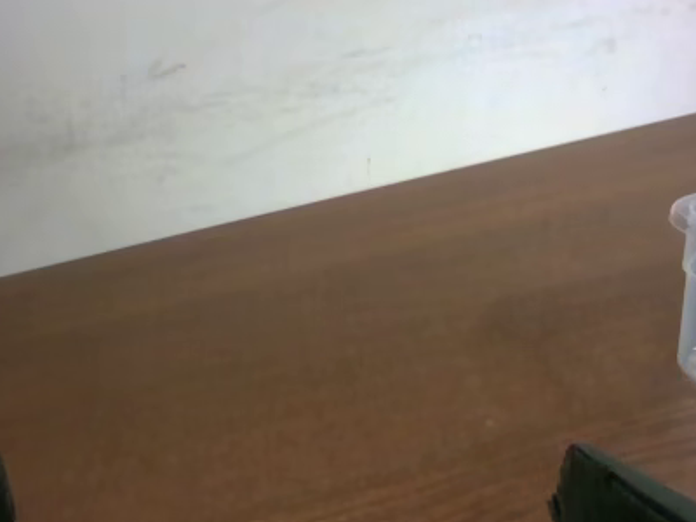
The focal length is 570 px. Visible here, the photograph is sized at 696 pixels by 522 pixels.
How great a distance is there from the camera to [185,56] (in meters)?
0.547

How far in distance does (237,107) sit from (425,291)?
0.932ft

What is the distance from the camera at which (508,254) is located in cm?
47.7

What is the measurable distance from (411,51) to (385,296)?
0.281m

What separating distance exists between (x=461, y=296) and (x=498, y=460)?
0.155 metres

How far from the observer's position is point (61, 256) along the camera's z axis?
0.612 m

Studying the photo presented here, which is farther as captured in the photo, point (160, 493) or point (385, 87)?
point (385, 87)

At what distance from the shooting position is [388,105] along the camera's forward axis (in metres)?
0.611

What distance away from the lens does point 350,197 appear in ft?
2.077

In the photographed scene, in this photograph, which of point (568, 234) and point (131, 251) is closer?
point (568, 234)

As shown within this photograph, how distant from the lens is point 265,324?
442 mm

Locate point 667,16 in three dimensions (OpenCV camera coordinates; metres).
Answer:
(0.329, -0.253, 0.627)

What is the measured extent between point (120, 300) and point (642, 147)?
55.3cm

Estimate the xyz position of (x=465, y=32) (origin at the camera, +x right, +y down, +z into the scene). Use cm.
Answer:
(11.7, -23.1, 59.2)

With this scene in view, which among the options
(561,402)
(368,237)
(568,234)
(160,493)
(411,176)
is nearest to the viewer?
(160,493)

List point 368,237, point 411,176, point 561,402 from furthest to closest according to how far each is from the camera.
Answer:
point 411,176 > point 368,237 > point 561,402

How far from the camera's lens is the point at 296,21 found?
555mm

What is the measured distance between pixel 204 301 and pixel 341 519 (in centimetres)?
25.9

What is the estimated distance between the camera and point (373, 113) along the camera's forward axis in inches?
24.06

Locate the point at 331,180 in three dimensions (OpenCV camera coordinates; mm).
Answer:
(-20, -90, 635)

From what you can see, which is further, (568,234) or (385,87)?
(385,87)

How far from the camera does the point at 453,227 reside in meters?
0.536

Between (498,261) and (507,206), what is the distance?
0.335ft
